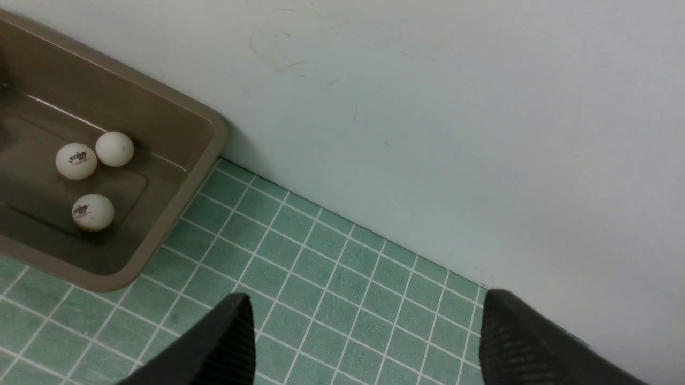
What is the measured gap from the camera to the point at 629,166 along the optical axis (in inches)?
16.57

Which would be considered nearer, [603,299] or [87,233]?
[87,233]

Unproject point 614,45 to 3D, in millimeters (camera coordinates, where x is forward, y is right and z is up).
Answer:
(342, 183, 109)

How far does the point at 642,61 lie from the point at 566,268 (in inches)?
11.35

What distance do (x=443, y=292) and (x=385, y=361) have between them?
127 millimetres

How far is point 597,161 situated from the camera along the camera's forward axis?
0.43 m

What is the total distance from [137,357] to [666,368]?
677 millimetres

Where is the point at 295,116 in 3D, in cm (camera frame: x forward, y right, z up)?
(51.8, -6.1, 9.1)

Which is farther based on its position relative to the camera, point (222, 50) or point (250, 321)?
point (222, 50)

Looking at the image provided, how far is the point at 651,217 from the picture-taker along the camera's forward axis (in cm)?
46.0

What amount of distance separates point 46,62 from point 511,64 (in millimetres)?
488

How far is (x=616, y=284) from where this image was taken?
559mm

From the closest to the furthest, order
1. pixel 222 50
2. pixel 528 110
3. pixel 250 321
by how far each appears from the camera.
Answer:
1. pixel 250 321
2. pixel 528 110
3. pixel 222 50

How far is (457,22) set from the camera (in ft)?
1.21

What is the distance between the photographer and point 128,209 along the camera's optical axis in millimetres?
550

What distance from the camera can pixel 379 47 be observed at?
0.41 metres

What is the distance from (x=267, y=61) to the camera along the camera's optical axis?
0.47 meters

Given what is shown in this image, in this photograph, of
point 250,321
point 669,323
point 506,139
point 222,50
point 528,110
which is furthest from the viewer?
point 669,323

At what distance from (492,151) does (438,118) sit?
61mm

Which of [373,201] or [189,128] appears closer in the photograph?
[189,128]

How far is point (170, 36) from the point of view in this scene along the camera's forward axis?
486 millimetres

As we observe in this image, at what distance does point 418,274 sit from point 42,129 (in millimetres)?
485

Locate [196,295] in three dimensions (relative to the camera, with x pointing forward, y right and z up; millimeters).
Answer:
(534, -171, -104)
